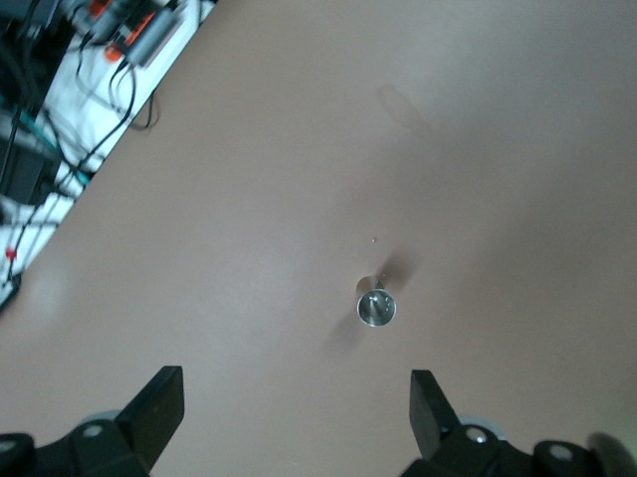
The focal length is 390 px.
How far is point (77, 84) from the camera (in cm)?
60.2
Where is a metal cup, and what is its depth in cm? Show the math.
Location: (376, 305)
Edges: (358, 301), (394, 301)
Size in the image = 394 - 358 = 36 px
Actual size ≈ 4.5 cm
Distance = focal length × actual size / size in the image = 390 × 4.5 / 36 = 48.8 cm
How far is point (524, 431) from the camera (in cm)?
60.4
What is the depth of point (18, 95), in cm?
57.3
